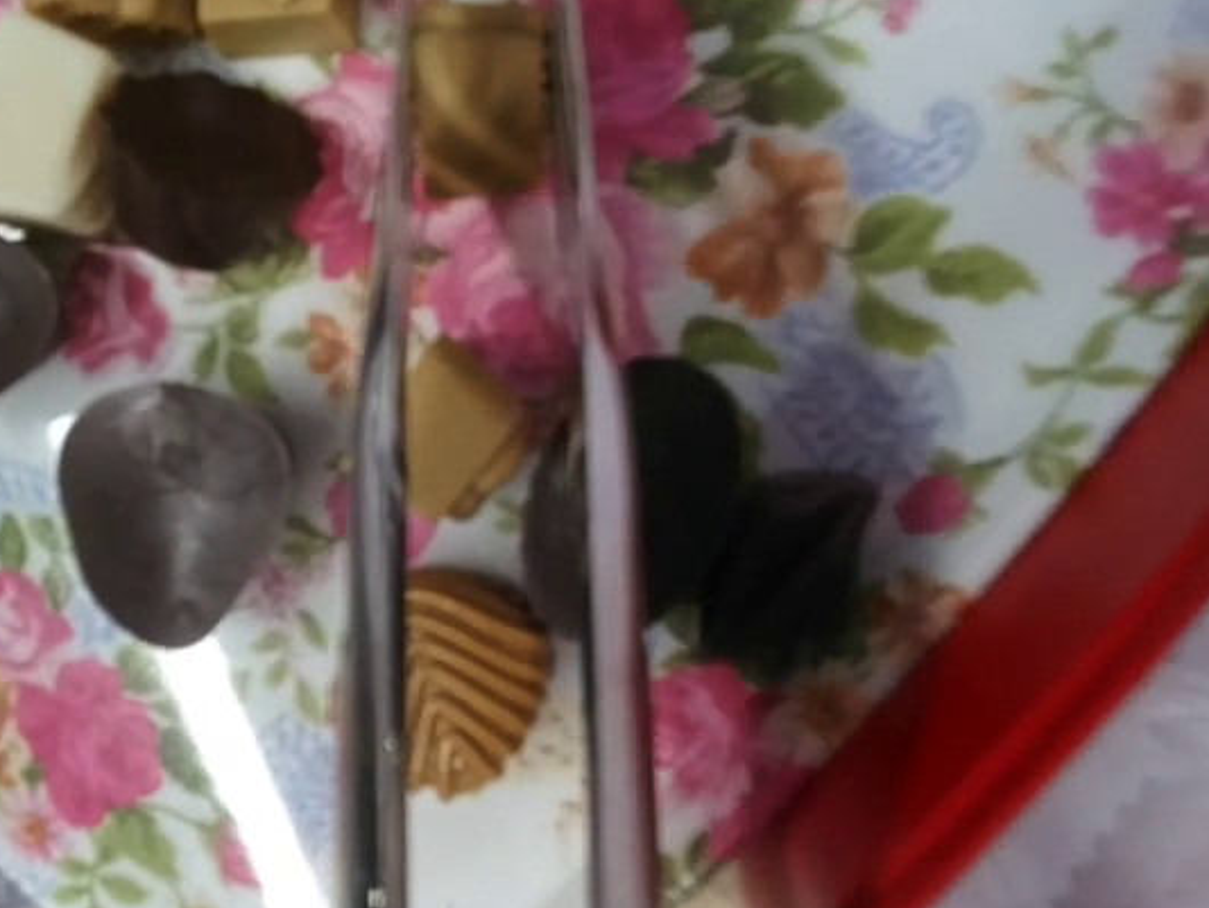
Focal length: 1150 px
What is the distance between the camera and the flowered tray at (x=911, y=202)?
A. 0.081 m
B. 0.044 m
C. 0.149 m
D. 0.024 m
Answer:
C
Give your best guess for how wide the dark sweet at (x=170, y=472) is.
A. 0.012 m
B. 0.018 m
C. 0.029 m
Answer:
C
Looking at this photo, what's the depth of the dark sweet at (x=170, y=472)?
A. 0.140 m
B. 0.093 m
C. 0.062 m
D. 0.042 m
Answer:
A
